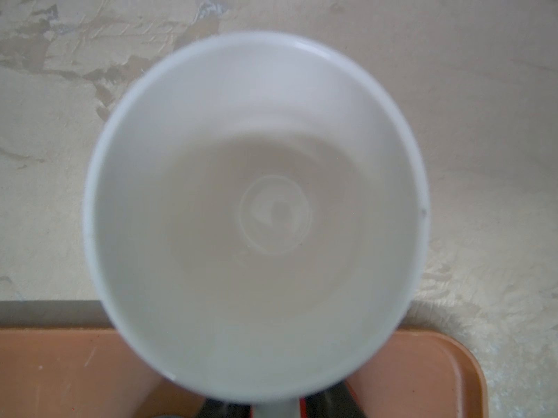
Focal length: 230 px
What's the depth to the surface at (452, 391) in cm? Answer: 14.9 cm.
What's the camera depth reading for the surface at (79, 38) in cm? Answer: 16.3 cm.
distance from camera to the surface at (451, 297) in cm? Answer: 15.3 cm.
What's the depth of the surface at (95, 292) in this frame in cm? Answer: 16.0 cm.
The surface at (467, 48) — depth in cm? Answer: 15.5 cm.
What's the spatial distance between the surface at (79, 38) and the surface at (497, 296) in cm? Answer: 32.6 cm.
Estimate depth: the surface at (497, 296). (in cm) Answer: 15.2 cm.
